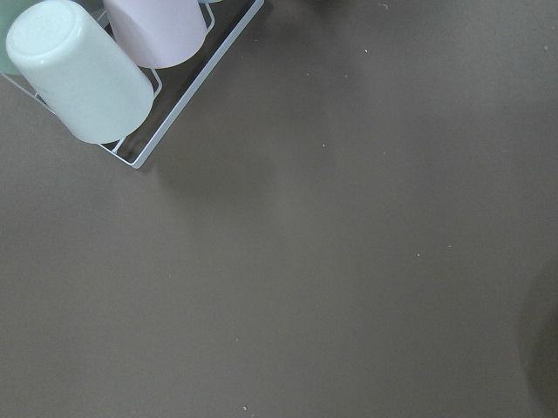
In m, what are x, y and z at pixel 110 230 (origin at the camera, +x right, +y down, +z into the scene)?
(-0.165, 0.019, 0.397)

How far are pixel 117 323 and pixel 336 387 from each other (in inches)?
8.27

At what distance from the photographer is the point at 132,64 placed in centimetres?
30.7

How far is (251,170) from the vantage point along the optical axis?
401mm

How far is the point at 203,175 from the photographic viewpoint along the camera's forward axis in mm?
402

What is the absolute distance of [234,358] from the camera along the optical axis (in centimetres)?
37.0

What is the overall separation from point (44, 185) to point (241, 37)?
0.827 ft

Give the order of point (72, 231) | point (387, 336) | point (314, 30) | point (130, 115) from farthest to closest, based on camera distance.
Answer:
point (314, 30)
point (72, 231)
point (387, 336)
point (130, 115)

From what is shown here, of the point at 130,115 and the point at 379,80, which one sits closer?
the point at 130,115

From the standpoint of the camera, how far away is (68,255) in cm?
39.4

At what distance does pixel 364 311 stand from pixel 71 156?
327 mm

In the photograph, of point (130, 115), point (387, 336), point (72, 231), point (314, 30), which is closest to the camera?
point (130, 115)

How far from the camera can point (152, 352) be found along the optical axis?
1.228 ft

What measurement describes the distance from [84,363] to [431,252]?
0.34m

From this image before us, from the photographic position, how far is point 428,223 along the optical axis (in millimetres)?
383

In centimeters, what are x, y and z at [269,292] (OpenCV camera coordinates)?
(-0.9, 7.6, 37.9)

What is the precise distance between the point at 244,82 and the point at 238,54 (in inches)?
1.27

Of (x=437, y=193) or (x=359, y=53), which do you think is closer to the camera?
(x=437, y=193)

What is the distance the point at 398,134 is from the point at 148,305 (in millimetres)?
292

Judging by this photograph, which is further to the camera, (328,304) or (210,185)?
(210,185)

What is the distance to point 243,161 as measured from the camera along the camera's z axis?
0.40 metres

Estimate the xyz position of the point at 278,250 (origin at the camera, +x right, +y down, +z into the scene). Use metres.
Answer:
(-0.001, 0.037, 0.385)

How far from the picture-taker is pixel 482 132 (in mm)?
396
